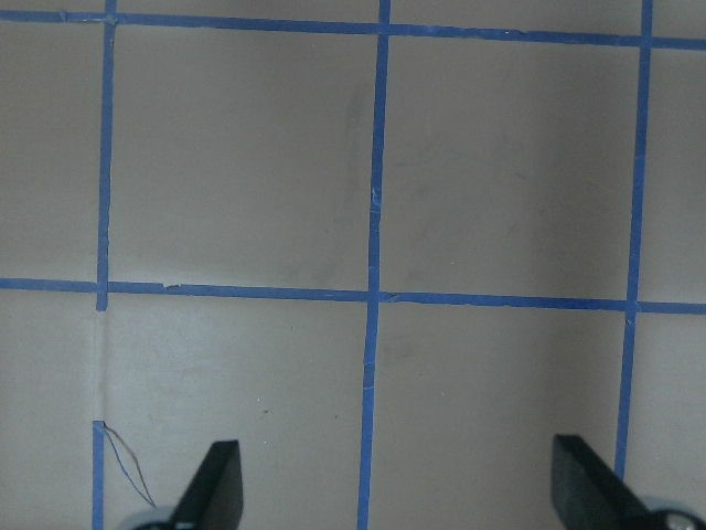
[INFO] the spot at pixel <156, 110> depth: 18.0 inches.
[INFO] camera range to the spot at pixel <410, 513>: 18.8 inches.
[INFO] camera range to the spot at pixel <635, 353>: 18.6 inches.
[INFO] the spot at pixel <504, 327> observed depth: 18.5 inches.
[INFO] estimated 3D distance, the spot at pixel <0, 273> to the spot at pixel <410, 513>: 17.1 inches.
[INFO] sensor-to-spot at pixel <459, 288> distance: 18.4 inches.
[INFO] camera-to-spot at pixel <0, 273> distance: 18.2 inches.
